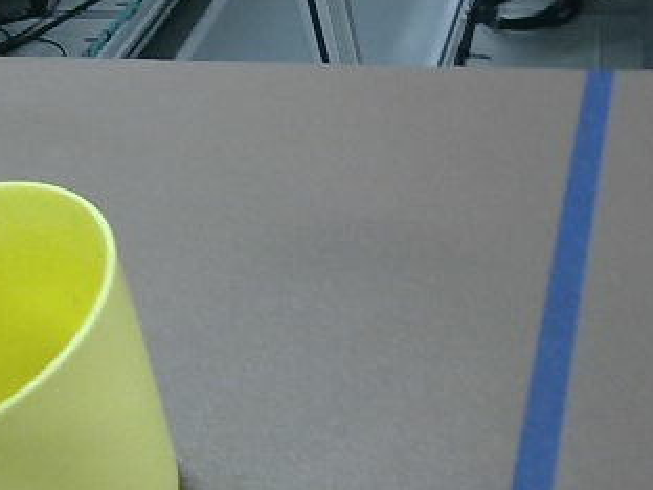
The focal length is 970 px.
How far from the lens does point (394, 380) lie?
289 mm

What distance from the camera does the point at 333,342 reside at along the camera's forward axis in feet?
1.003

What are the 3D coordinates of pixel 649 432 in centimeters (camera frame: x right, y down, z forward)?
(8.5, 4.9, 25.8)

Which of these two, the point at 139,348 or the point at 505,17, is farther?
the point at 505,17

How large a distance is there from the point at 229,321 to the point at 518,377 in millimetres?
97

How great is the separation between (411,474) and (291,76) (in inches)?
8.29

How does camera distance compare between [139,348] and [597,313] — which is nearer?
[139,348]

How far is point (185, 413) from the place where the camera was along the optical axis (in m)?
0.297

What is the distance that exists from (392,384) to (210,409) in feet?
0.182

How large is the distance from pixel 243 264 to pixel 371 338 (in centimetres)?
6.0

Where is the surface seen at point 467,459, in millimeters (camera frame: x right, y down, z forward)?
(38, 57, 264)

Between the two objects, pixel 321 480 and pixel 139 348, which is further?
pixel 321 480

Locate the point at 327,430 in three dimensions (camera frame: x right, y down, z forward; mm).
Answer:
(0, 53, 281)

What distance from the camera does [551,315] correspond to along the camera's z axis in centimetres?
29.4

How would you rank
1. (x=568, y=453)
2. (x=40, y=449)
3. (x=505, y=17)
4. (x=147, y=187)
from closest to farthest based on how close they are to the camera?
(x=40, y=449), (x=568, y=453), (x=147, y=187), (x=505, y=17)

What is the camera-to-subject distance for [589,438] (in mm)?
261

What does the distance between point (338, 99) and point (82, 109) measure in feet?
0.394

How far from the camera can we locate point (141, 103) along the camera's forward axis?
0.430m

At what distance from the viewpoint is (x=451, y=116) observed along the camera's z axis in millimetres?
377

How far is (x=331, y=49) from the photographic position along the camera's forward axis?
1098mm

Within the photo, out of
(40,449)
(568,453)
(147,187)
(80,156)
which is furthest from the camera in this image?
(80,156)

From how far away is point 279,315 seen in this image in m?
0.319
